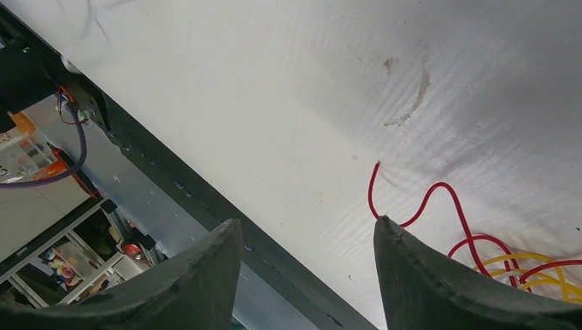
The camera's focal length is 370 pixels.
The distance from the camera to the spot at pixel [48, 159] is 89.5 cm.
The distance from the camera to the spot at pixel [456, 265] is 9.0 cm.
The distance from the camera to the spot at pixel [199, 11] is 20.0 cm.
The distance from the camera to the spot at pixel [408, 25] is 12.9 cm.
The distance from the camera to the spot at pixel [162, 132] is 34.7 cm.
